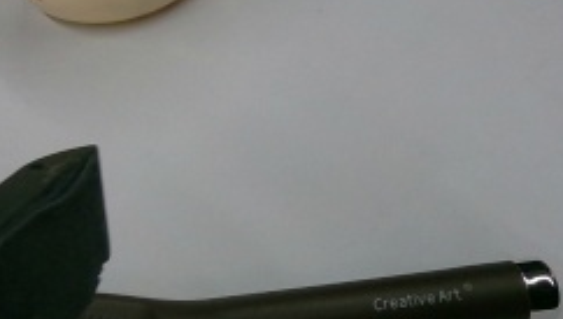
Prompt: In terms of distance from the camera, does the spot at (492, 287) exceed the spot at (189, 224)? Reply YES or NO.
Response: NO

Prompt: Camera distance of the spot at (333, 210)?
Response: The depth is 18.5 cm.

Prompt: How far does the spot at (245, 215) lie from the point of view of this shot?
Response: I'd estimate 18.5 cm.

